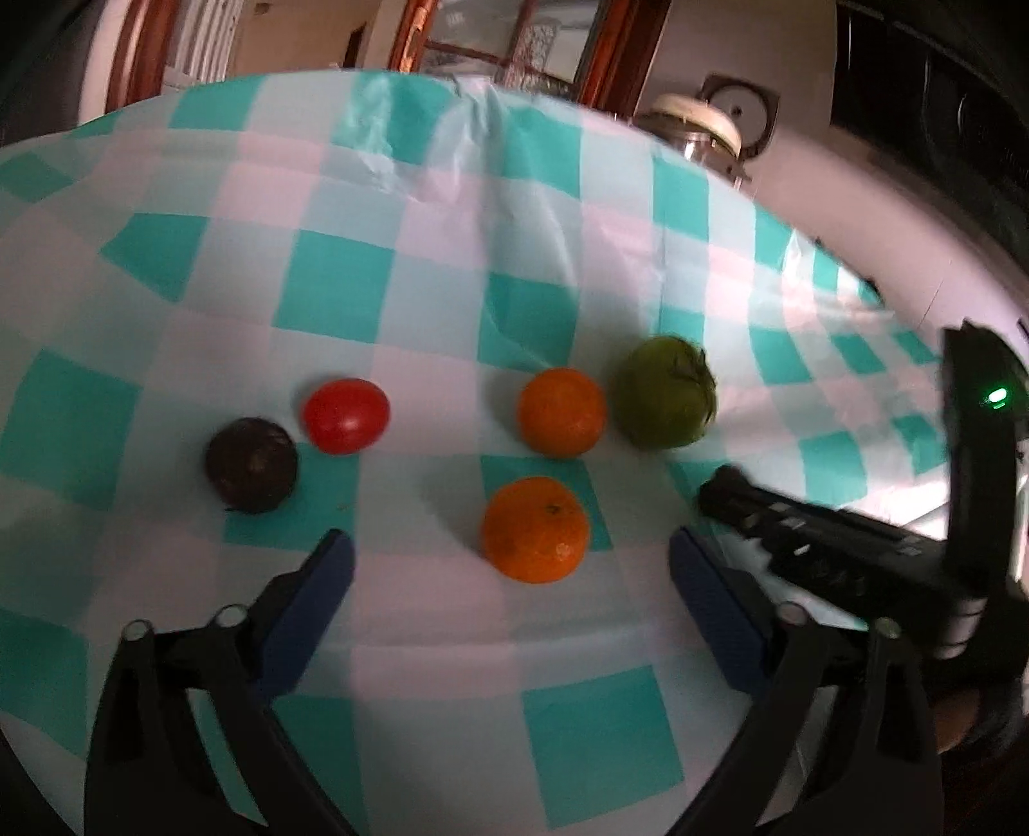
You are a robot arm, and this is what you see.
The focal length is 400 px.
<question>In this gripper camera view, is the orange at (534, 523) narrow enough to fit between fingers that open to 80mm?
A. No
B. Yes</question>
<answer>B</answer>
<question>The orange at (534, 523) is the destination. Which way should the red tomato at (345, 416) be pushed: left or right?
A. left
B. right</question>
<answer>B</answer>
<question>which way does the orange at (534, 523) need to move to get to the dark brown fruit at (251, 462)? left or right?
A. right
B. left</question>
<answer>B</answer>
